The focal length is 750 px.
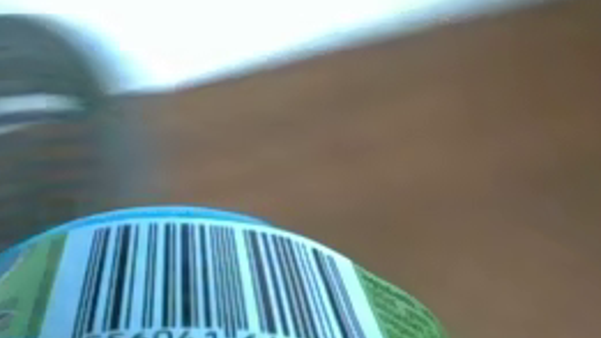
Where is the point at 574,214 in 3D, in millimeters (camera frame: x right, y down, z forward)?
(194, 33, 574)

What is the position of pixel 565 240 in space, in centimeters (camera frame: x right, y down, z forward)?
(18.5, 5.1, 56.5)

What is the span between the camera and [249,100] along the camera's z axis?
62.7 centimetres

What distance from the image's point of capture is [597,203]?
57.6cm

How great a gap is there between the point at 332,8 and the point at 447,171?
6.23 inches

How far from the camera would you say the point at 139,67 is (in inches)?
23.81

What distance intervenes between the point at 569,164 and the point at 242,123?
9.83 inches

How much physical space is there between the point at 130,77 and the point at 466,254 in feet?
0.981

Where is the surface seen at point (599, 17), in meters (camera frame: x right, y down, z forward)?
(0.237, -0.123, 0.644)

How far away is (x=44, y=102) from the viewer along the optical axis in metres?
0.346

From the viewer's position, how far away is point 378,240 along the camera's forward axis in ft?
1.870

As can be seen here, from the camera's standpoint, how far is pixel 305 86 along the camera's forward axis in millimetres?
629

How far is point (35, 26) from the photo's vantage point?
1.084 feet

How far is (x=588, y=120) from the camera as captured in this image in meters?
0.605

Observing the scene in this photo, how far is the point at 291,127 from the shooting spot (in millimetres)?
613
